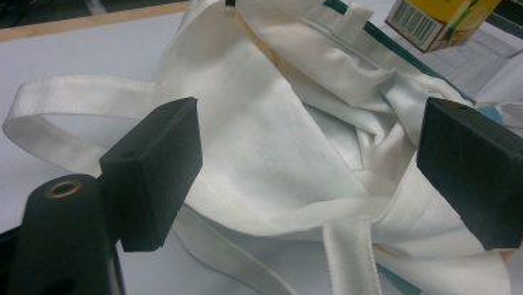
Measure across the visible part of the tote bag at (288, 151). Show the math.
Actual span ≈ 24.6 cm
Opposite edges: (215, 269), (369, 24)
Span in the image = √((369 - 215)² + (269 - 24)²) = 289 px
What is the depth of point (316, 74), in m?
0.290
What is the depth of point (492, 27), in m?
0.547
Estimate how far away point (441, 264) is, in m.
0.206
